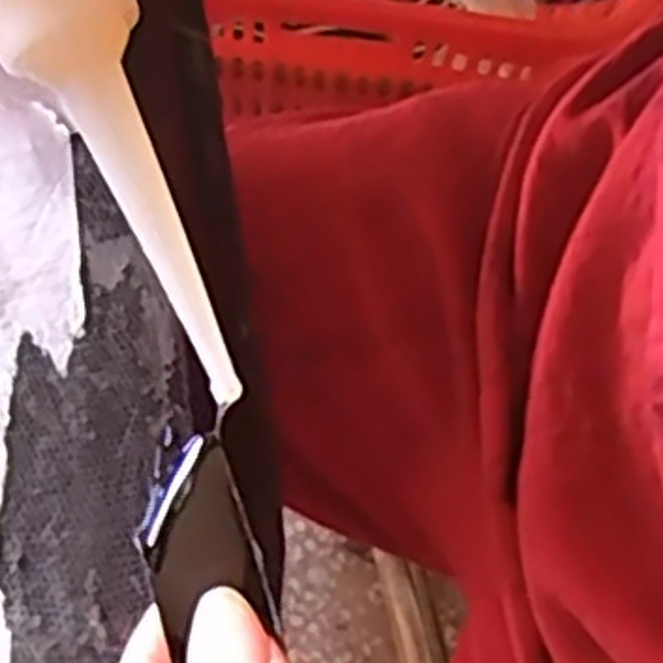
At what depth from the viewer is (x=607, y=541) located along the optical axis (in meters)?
0.377

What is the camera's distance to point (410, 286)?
453 mm

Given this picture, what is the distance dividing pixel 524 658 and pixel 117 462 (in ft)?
0.599

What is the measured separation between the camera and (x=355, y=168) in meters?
0.459

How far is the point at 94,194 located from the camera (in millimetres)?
287

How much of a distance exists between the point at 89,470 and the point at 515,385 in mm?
199

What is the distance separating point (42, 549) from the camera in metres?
0.251

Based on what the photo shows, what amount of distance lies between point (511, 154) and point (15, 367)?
24.7cm

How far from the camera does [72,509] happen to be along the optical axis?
255 millimetres

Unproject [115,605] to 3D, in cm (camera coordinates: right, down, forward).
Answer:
(-4.7, 5.9, 24.9)

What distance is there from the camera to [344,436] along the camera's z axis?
0.494 metres

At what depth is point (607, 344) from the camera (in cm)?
39.3

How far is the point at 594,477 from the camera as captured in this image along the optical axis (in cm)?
38.5

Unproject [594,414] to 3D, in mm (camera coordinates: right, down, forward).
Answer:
(84, 25, 389)

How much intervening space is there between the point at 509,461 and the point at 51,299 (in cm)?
19.4

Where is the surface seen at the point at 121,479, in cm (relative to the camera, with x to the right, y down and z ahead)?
(-4.8, 3.3, 25.9)
